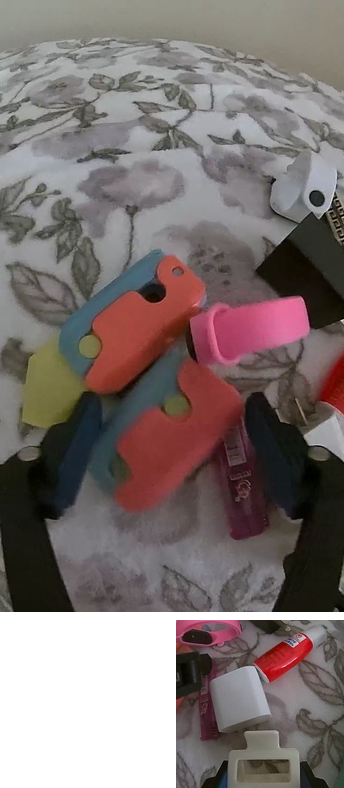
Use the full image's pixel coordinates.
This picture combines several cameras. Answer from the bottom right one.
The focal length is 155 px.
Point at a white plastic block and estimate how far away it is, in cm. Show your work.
Position in the image: (240, 697)
Endpoints: (213, 707), (264, 691)
Size in pixels = √((264 - 213)² + (707 - 691)²) = 53 px
Physical size ≈ 4.1 cm
Distance = focal length · physical size / size in pixels = 155 · 4.1 / 53 = 12.0 cm
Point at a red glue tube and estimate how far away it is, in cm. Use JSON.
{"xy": [286, 657], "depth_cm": 11.4}
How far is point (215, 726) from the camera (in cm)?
13.0
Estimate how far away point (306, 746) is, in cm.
12.4
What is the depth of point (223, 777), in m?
0.094
